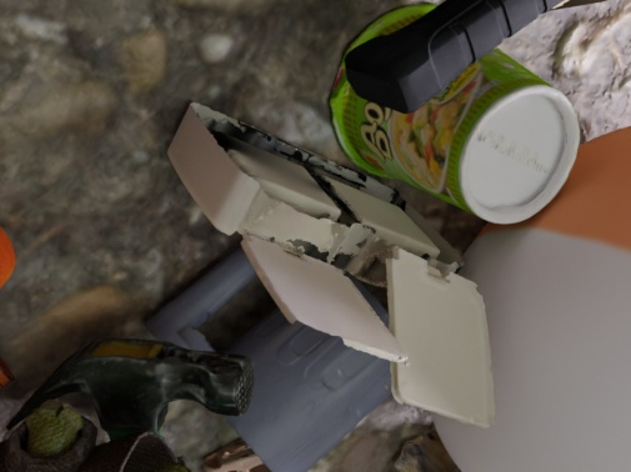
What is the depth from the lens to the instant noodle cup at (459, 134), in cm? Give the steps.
Edges: (345, 51), (558, 191)
Actual span across the view ≈ 13.2 cm
Apparent span = √((558 − 345)² + (191 − 51)²) = 255 px
Focal length ≈ 1150 px
Depth = focal length × actual span ÷ apparent span = 1150 × 13.2 ÷ 255 = 59.5 cm
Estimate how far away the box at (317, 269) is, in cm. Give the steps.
Edges: (169, 144), (494, 384)
Actual span across the view ≈ 19.5 cm
Apparent span = √((494 − 169)² + (384 − 144)²) = 404 px
Depth = focal length × actual span ÷ apparent span = 1150 × 19.5 ÷ 404 = 55.5 cm
